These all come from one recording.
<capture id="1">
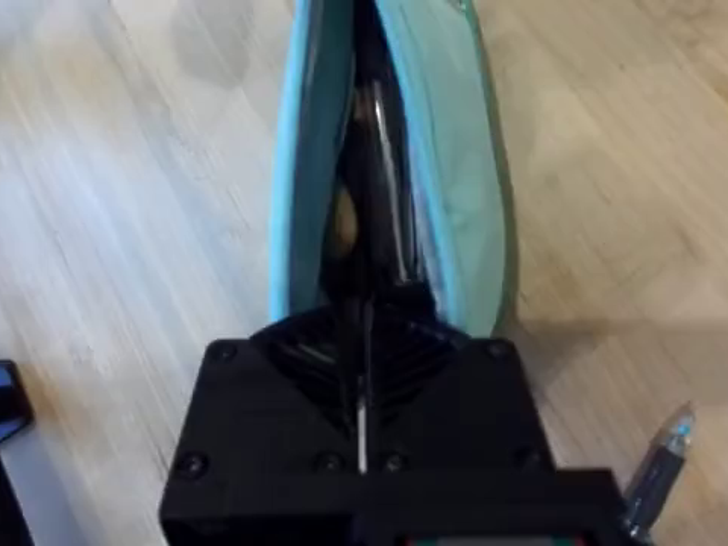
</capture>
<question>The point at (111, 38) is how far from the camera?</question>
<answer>Approx. 34.2 centimeters</answer>
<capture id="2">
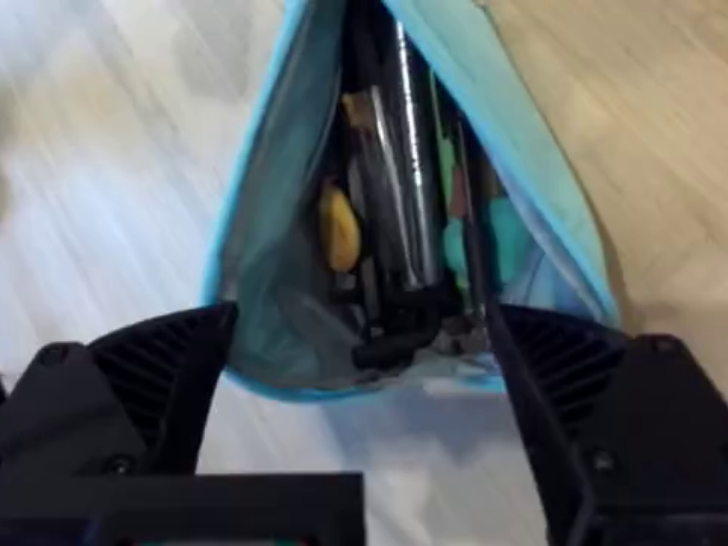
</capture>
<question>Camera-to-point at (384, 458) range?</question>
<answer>Approx. 28.2 centimeters</answer>
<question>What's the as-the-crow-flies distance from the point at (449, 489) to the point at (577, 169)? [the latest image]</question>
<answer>Approx. 16.2 centimeters</answer>
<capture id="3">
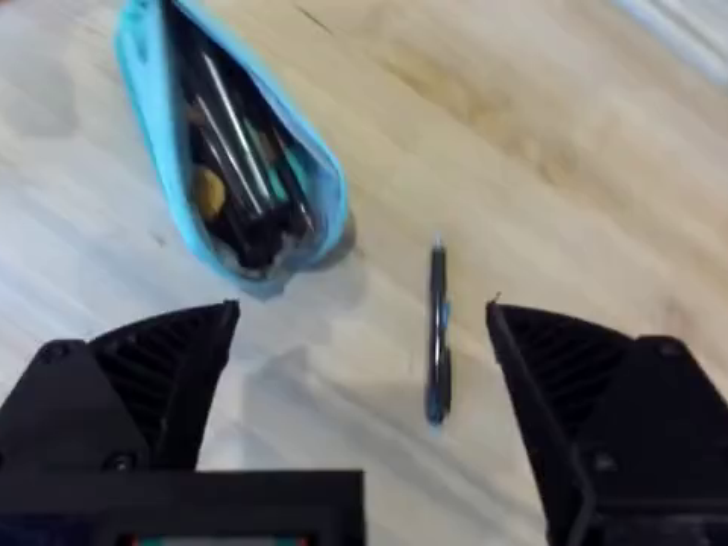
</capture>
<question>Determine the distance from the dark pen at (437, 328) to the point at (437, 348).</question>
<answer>Approx. 1.4 centimeters</answer>
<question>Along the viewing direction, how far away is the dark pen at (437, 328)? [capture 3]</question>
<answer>Approx. 40.4 centimeters</answer>
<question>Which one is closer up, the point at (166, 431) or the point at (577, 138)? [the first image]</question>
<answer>The point at (577, 138)</answer>
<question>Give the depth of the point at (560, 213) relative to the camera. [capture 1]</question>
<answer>Approx. 25.8 centimeters</answer>
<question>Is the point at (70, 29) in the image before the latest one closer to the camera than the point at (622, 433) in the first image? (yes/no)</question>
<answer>No</answer>
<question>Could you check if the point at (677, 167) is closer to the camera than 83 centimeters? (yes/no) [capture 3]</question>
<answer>Yes</answer>
